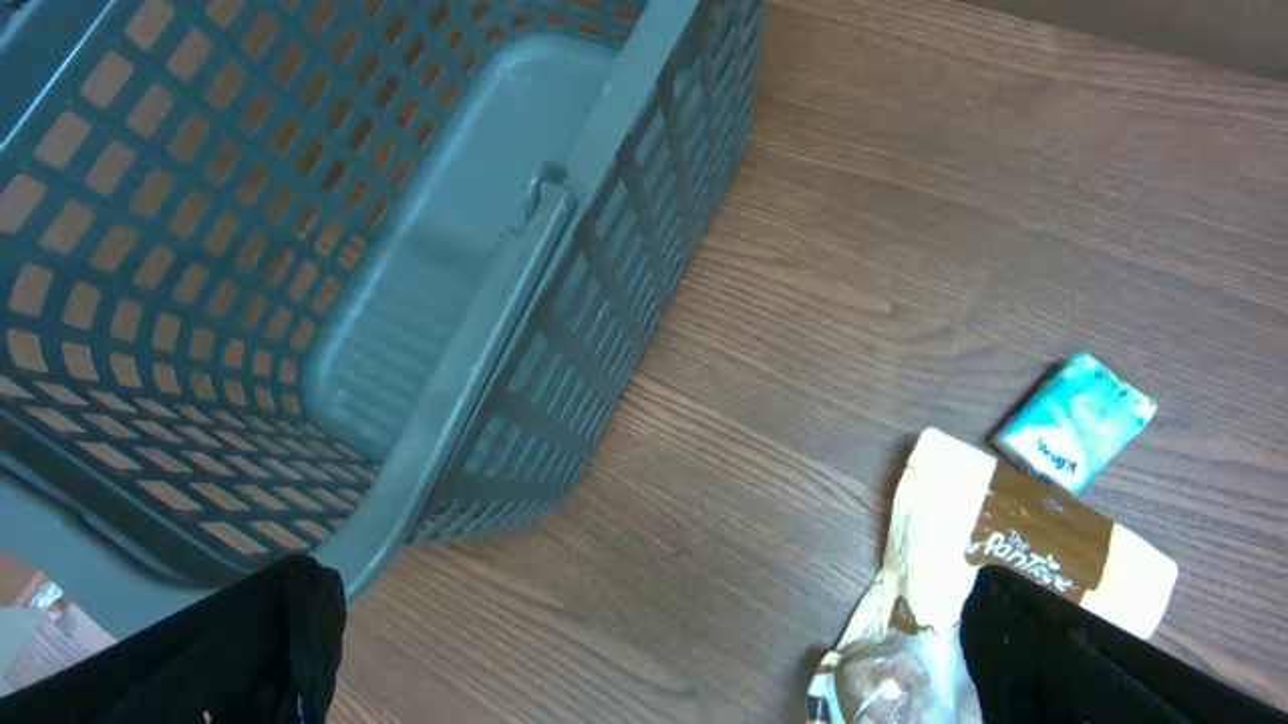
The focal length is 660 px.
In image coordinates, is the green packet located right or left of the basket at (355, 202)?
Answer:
Right
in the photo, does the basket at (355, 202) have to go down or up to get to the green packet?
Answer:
Down
